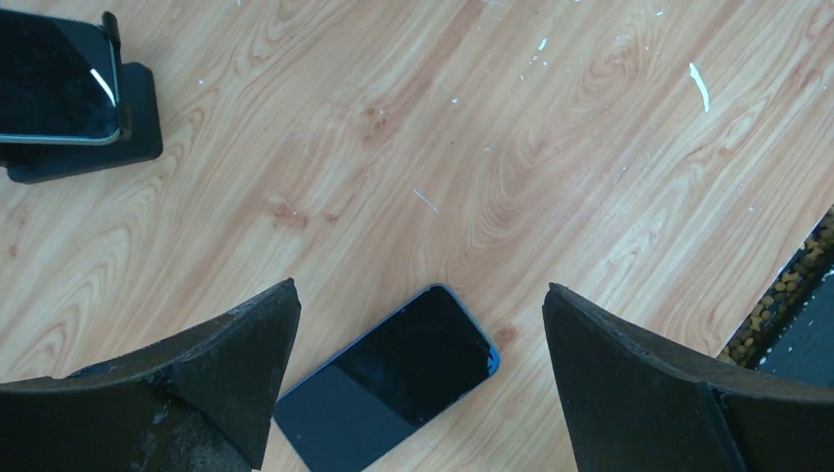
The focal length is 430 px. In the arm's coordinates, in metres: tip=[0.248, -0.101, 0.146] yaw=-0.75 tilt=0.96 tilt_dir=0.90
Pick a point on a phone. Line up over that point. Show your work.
Phone: pixel (388, 393)
Going straight down, the gripper lands at: (444, 280)
Error right in the image ≈ -0.036 m
Error up in the image ≈ -0.074 m
Image right, in the arm's axes = (cos(yaw), sin(yaw)) = (cos(-0.75), sin(-0.75)) = (0.732, -0.682)
Image up, in the arm's axes = (-sin(yaw), cos(yaw)) = (0.682, 0.732)
Move = error right · image right + error up · image up = -0.036 · (0.732, -0.682) + (-0.074) · (0.682, 0.732) = (-0.077, -0.030) m
Goal = tip + move = (0.248, -0.101) + (-0.077, -0.030) = (0.171, -0.131) m
Length of the move = √((-0.077)² + (-0.030)²) = 0.083 m
Lined up before the move (within 0.02 m)? 0.083 ≥ 0.02, so no
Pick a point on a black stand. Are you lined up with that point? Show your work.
Black stand: pixel (84, 157)
Going straight down, the gripper lands at: (444, 280)
Error right in the image ≈ -0.259 m
Error up in the image ≈ 0.085 m
Image right, in the arm's axes = (cos(yaw), sin(yaw)) = (cos(-0.75), sin(-0.75)) = (0.732, -0.682)
Image up, in the arm's axes = (-sin(yaw), cos(yaw)) = (0.682, 0.732)
Move = error right · image right + error up · image up = -0.259 · (0.732, -0.682) + 0.085 · (0.682, 0.732) = (-0.132, 0.239) m
Goal = tip + move = (0.248, -0.101) + (-0.132, 0.239) = (0.116, 0.138) m
Length of the move = √((-0.132)² + 0.239²) = 0.273 m
Lined up (within 0.02 m)? 0.273 ≥ 0.02, so no
